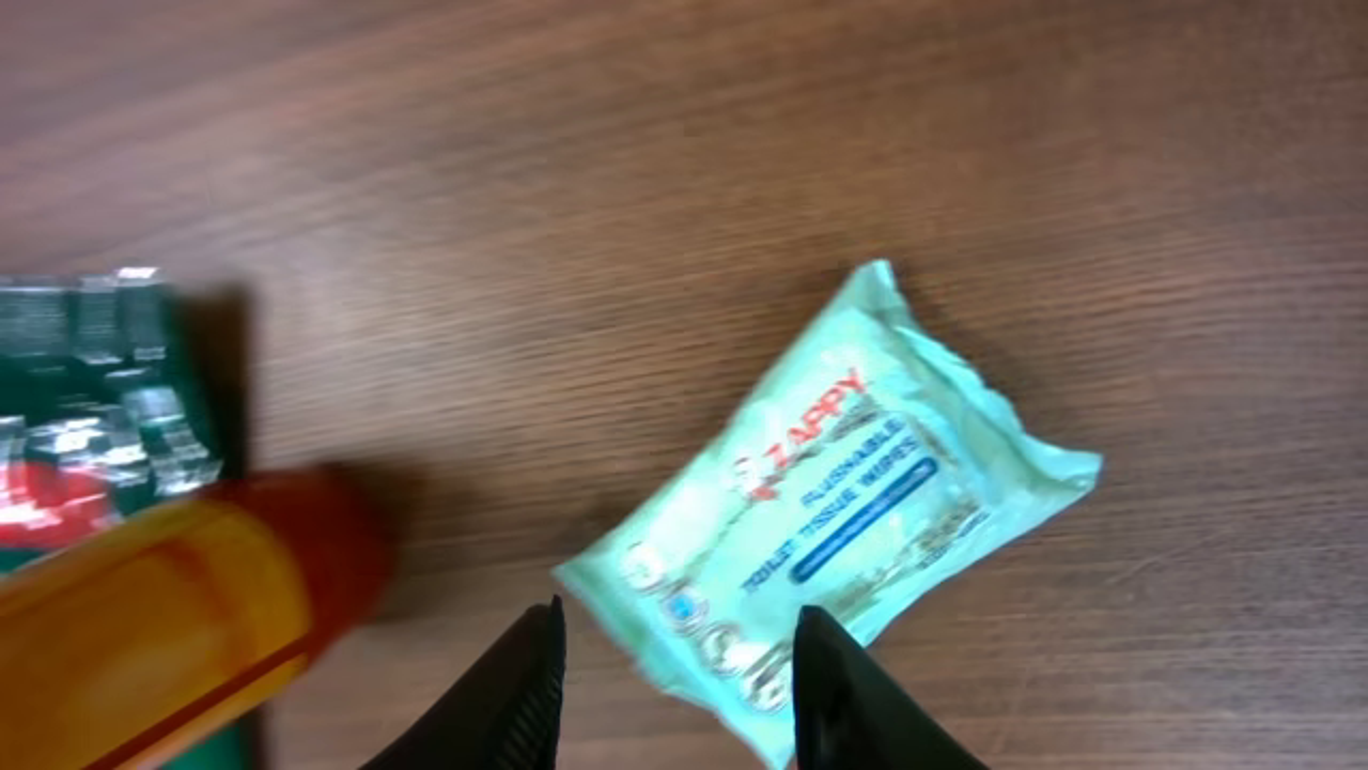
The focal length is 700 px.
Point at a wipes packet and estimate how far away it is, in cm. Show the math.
Pixel: (871, 473)
Opposite edges: (663, 690), (975, 377)
Span in the image = √((975 - 663)² + (690 - 377)²) = 442 px
Real span ≈ 11.6 cm
Depth = focal length × real span / span in the image = 700 × 11.6 / 442 = 18.4 cm
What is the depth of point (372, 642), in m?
0.233
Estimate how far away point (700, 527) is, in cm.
17.5
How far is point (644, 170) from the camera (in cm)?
20.0
